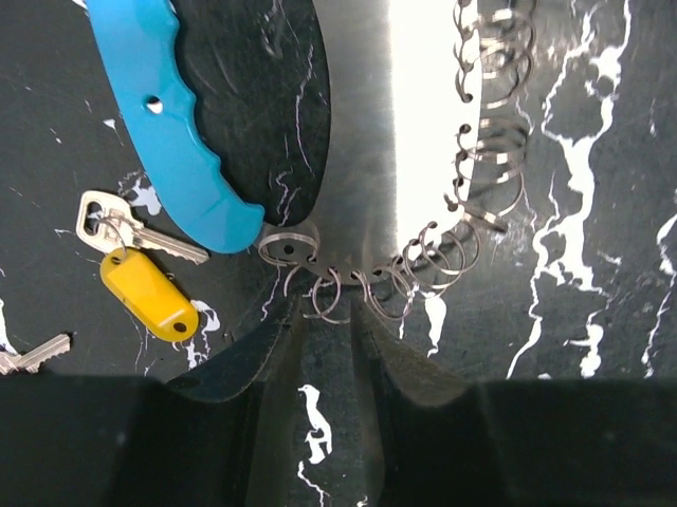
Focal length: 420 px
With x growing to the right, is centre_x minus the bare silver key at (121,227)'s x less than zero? no
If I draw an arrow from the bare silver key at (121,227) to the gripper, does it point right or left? right
